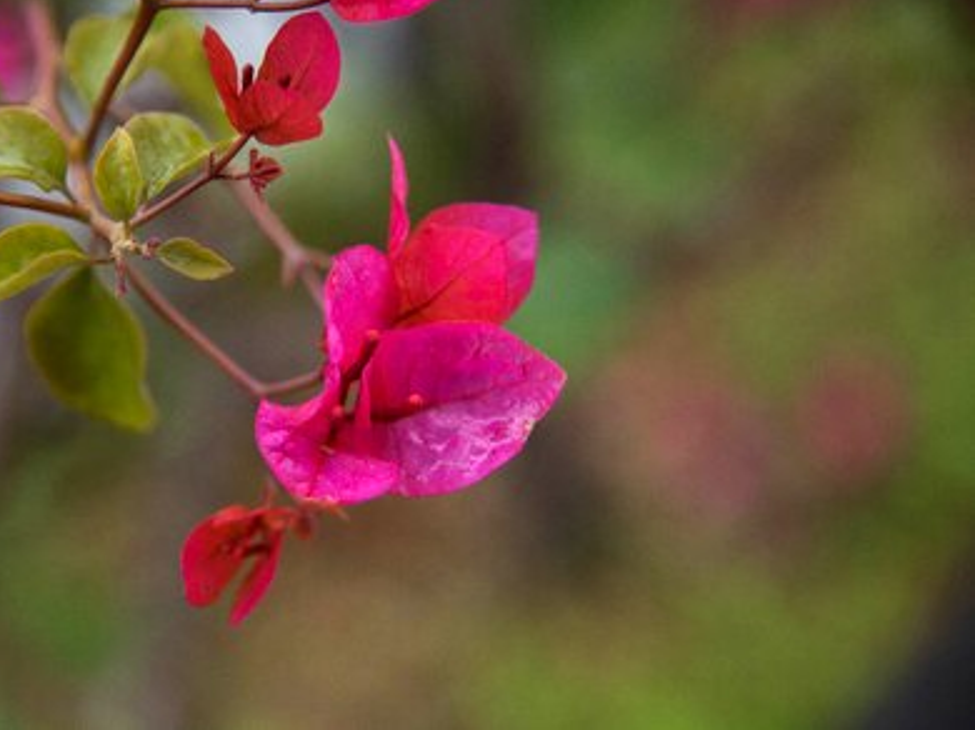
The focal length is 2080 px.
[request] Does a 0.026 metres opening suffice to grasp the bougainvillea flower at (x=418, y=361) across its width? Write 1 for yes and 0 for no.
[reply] 0
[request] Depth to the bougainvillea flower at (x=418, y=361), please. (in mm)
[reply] Roughly 316 millimetres.
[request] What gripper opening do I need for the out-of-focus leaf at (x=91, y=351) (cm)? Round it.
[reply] Probably around 2 centimetres.
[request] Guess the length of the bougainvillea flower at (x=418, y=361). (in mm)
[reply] I'd say 51 millimetres.
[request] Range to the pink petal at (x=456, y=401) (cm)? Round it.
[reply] Its depth is about 32 centimetres.
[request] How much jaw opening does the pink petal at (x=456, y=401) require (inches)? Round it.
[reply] It measures about 1 inch.
